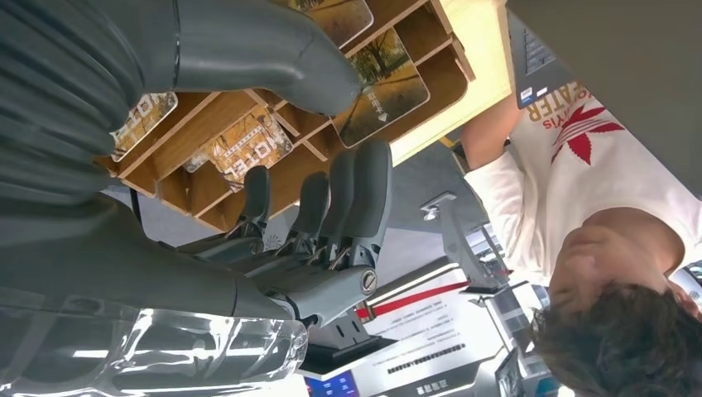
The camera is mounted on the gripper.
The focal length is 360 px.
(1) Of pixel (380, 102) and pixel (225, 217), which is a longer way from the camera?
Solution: pixel (225, 217)
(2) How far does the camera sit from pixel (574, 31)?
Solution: 29 cm
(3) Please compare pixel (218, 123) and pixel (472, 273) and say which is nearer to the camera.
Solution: pixel (218, 123)
